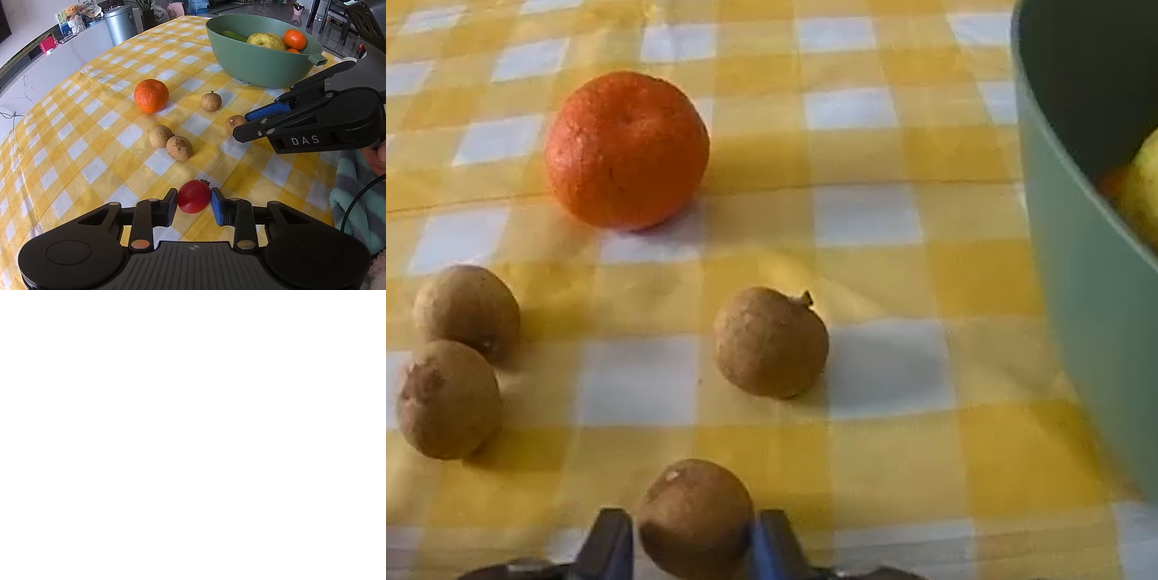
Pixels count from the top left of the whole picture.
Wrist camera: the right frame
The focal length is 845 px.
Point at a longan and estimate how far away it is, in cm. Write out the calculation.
Pixel: (695, 518)
Edges: (680, 578), (707, 461)
Apparent size = √((707 - 680)² + (578 - 461)²) = 120 px
Actual size ≈ 2.5 cm
Distance = focal length · actual size / apparent size = 845 · 2.5 / 120 = 17.6 cm
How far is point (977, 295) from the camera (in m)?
0.218
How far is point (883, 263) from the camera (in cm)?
23.0
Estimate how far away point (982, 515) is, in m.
0.176
